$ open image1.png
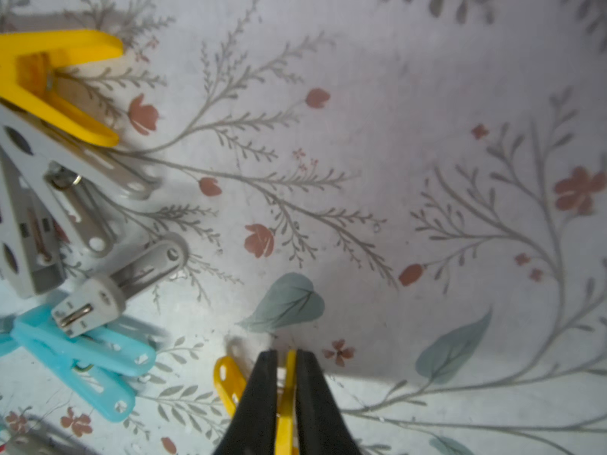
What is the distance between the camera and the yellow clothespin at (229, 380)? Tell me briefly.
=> It's 0.100 m away.
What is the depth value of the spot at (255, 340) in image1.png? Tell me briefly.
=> It's about 0.100 m away.
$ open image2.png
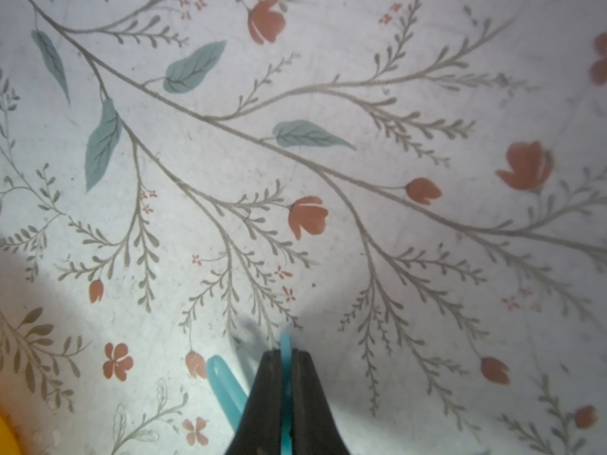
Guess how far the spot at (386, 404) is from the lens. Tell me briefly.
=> Approximately 0.097 m.
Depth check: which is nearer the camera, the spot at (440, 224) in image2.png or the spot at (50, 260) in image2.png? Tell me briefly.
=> the spot at (440, 224) in image2.png
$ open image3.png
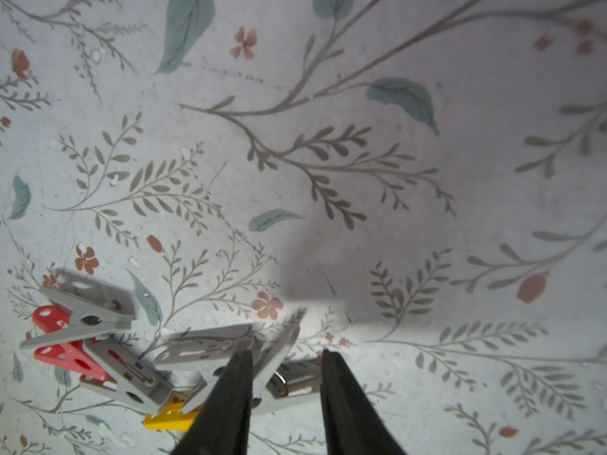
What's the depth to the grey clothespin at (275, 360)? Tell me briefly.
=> It's roughly 0.114 m from the lens.
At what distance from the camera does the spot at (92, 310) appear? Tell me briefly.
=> It's 0.125 m away.
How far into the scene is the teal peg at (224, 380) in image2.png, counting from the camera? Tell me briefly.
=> About 0.102 m.
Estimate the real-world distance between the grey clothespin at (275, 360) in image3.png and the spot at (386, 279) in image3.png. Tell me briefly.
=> My estimate is 0.059 m.
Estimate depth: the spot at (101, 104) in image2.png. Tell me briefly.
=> 0.109 m.
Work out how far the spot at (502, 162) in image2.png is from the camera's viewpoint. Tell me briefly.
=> 0.091 m.
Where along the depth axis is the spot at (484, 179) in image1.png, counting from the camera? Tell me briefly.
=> Estimated at 0.081 m.
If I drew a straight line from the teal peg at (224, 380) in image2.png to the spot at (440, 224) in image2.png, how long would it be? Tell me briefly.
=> Approximately 0.100 m.
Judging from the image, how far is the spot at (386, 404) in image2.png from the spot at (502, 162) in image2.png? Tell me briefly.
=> Looks like 0.089 m.
